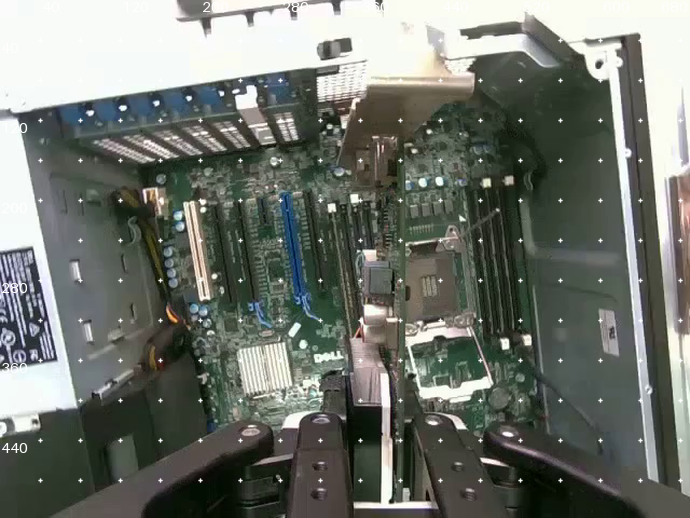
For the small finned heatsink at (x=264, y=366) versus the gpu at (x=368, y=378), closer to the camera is the gpu.
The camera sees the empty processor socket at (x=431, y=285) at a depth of 38.7 centimeters.
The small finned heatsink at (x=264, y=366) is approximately 4.5 centimeters in width.
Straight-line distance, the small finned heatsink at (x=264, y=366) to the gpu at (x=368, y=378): 27.2 centimeters.
